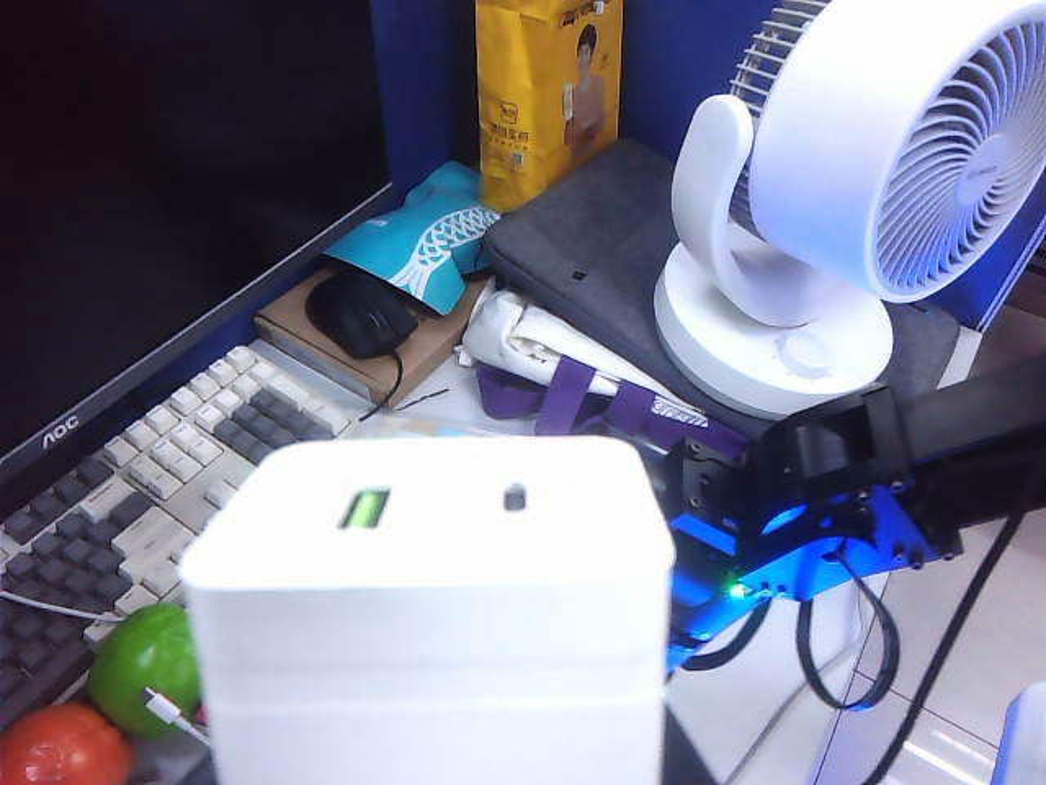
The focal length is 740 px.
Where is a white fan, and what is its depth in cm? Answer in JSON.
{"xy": [873, 151], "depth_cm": 43.0}
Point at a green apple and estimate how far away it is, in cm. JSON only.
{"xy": [147, 653], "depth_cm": 44.6}
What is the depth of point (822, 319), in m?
0.646
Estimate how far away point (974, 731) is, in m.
1.296
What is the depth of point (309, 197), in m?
0.540
